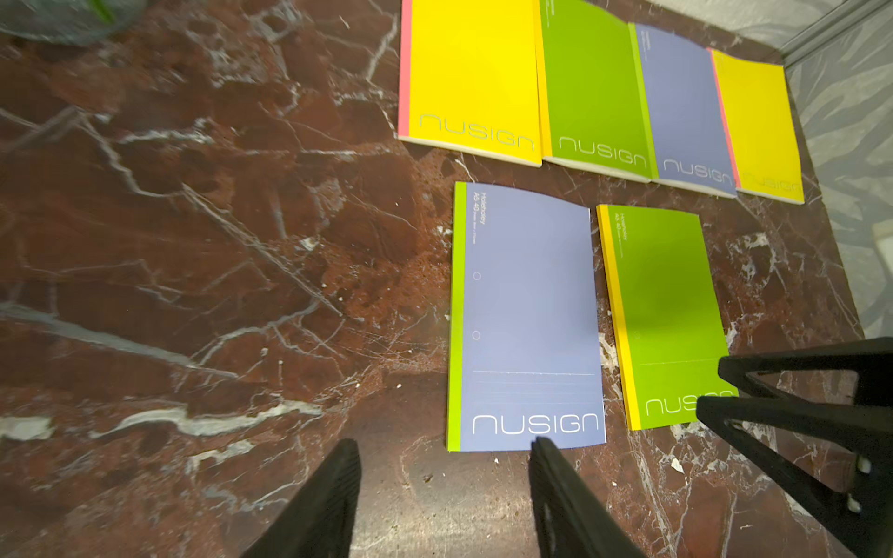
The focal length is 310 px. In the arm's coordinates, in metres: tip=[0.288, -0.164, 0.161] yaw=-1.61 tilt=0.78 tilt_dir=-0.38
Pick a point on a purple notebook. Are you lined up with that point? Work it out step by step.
Purple notebook: at (526, 315)
Going straight down, the gripper lands at: (382, 401)
Offset right in the image: about 0.126 m
Offset up in the image: about 0.065 m
Image right, in the arm's axes = (cos(yaw), sin(yaw)) = (cos(-1.61), sin(-1.61)) = (-0.039, -0.999)
Image up, in the arm's axes = (-sin(yaw), cos(yaw)) = (0.999, -0.039)
Move = offset right * image right + offset up * image up = 0.126 * (-0.039, -0.999) + 0.065 * (0.999, -0.039) = (0.060, -0.128) m
New position = tip + move = (0.288, -0.164) + (0.060, -0.128) = (0.348, -0.292) m
Length of the move = sqrt(0.060^2 + (-0.128)^2) = 0.141 m
Lined up (within 0.02 m)? 0.141 >= 0.02, so no
